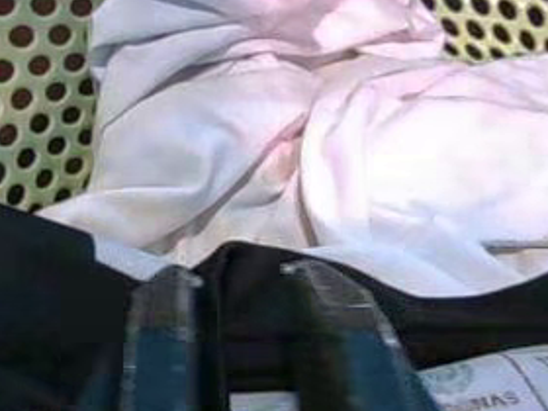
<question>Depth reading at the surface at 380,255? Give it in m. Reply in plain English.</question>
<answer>It's roughly 0.176 m from the lens.</answer>
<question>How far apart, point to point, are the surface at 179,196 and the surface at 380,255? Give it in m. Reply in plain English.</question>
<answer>I'd say 0.052 m.</answer>
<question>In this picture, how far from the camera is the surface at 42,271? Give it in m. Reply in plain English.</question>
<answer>Looks like 0.122 m.</answer>
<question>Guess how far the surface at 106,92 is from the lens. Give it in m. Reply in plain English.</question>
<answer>Roughly 0.205 m.</answer>
